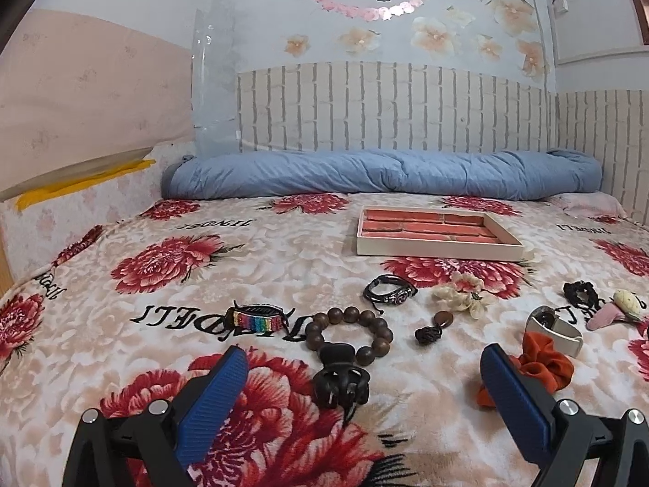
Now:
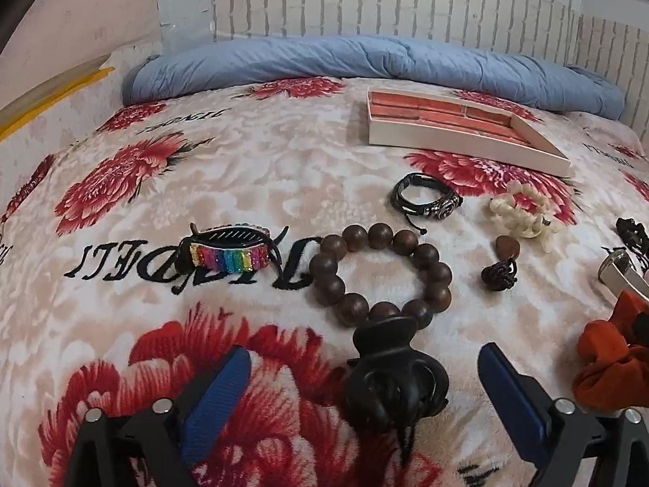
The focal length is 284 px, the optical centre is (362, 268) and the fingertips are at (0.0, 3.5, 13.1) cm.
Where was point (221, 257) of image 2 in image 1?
[253, 321]
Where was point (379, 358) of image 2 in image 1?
[332, 366]
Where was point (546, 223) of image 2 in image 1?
[477, 298]
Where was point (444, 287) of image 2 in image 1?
[386, 341]
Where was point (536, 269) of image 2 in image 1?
[464, 331]
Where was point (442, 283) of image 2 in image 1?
[384, 339]
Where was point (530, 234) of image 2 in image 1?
[462, 308]
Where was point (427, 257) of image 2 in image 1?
[378, 325]
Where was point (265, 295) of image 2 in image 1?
[277, 342]
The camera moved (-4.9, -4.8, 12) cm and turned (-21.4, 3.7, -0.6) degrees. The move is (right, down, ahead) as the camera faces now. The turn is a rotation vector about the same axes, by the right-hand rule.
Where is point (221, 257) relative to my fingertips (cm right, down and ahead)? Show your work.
Match in image 1: (253, 321)
Lens distortion: too large to triangulate
Estimated depth ≈ 17.8 cm
Right of the camera ≈ -9.7 cm
Down from the camera ≈ -0.8 cm
From the fingertips = (right, down, depth) - fingertips = (-9.7, -0.8, 17.8) - (0.0, 3.5, 13.1) = (-9.7, -4.3, 4.7) cm
Is that point where the fingertips would close? no
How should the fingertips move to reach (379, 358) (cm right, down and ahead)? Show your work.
Match in image 1: (332, 366)
Lens distortion: small
With the camera's turn undone = (332, 366) rotated by (21.4, -3.7, 0.6) degrees = (315, 256)
Shift in y = 256 - 358 = -102 px
Pixels from centre = 256 - 268 = -12 px
Depth = (focal length × move down - pixels from centre × move ahead) / shift = (284 × (-4.8) - (-12) × 12) / (-102) = (-1363.2 - (-144)) / (-102) = -1219.2 / (-102) = 12.0 cm
Right of the camera = (x - centre x) × depth / focal length = (379 - 362) × 12.0 / 284 = 0.7 cm
Down from the camera = (y - centre y) × depth / focal length = (358 - 268) × 12.0 / 284 = 3.8 cm
From the fingertips = (right, down, depth) - fingertips = (0.7, 3.8, 12.0) - (0.0, 3.5, 13.1) = (0.7, 0.3, -1.1) cm
Is that point where the fingertips would close? yes
